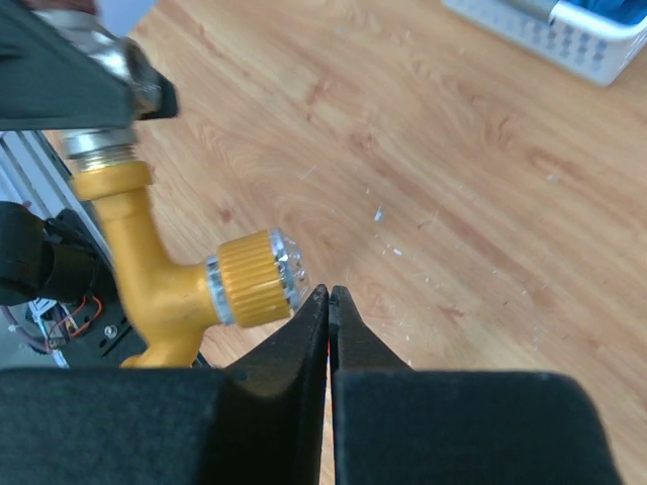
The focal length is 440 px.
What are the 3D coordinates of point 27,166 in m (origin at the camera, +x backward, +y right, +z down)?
(-0.630, -0.413, -0.107)

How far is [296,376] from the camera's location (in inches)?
2.96

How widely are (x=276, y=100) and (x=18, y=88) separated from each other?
38.1cm

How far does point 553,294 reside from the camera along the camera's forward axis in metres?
0.346

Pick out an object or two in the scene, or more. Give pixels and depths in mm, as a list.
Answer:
- yellow faucet (163, 288): 170 mm
- knob (252, 278): 166 mm
- table (491, 202): 384 mm

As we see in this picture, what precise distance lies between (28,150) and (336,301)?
0.681m

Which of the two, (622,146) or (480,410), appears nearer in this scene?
(480,410)

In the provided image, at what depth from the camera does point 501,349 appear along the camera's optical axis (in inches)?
13.79

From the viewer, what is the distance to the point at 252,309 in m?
0.169

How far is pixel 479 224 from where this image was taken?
383 millimetres

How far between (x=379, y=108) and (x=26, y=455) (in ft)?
1.490

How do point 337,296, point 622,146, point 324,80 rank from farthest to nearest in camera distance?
point 324,80 > point 622,146 > point 337,296

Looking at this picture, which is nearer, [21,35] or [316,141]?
[21,35]

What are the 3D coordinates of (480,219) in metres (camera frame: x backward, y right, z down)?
(-0.383, 0.142, -0.021)

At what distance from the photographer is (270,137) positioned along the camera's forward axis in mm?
492

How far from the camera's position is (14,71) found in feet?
0.466

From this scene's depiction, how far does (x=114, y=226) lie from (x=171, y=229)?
35.9 centimetres

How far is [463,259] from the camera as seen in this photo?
14.97 inches
